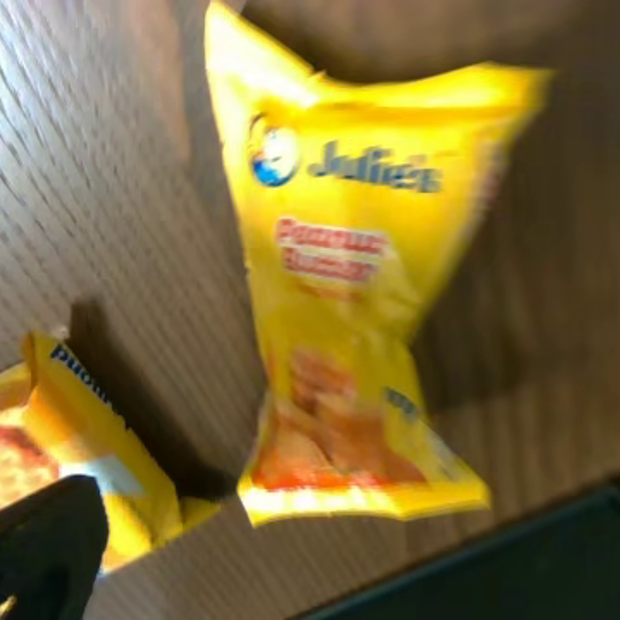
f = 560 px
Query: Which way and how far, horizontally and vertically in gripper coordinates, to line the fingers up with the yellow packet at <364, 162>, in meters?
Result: 0.001 meters right, 0.051 meters up
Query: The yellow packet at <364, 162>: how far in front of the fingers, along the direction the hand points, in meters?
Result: 0.035 meters
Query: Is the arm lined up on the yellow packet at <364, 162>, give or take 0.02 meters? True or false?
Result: false
